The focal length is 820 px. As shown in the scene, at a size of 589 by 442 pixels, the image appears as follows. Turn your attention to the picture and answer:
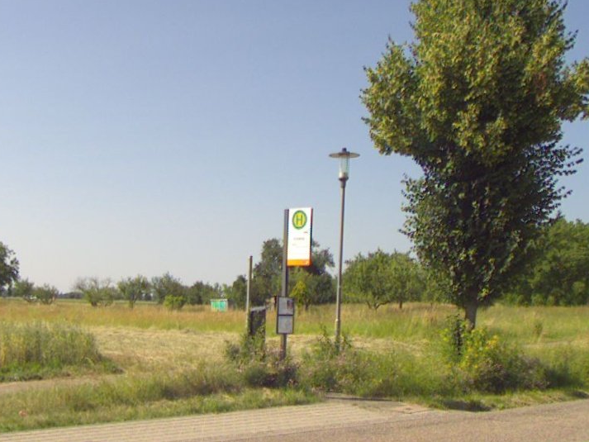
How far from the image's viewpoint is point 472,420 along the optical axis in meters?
12.9

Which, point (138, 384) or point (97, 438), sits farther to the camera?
point (138, 384)

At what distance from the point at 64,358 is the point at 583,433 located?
1053 centimetres

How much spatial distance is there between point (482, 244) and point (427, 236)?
4.30 feet

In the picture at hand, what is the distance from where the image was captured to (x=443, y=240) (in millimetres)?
20429

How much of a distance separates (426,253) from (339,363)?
483cm

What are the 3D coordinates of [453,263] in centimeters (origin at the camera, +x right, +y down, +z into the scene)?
(366, 100, 2012)

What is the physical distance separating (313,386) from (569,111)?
305 inches

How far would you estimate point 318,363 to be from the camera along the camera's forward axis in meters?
16.6

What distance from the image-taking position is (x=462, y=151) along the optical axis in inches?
760

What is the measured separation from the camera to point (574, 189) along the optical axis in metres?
19.5

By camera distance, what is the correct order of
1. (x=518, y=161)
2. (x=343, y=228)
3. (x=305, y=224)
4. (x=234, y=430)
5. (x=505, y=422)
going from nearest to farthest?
(x=234, y=430), (x=505, y=422), (x=305, y=224), (x=343, y=228), (x=518, y=161)

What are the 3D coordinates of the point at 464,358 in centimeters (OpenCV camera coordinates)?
(380, 306, 1929)

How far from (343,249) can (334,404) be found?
4279 mm

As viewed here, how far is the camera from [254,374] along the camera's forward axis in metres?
14.5

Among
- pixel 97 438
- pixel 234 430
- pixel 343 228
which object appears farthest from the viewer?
pixel 343 228

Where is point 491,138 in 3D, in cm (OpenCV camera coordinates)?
(401, -160, 1833)

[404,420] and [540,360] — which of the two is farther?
[540,360]

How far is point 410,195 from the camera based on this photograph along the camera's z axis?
20641 millimetres

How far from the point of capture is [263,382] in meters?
14.5

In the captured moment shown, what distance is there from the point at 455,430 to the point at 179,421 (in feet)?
12.6

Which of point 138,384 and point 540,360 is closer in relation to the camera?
point 138,384

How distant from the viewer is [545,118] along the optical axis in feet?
61.3
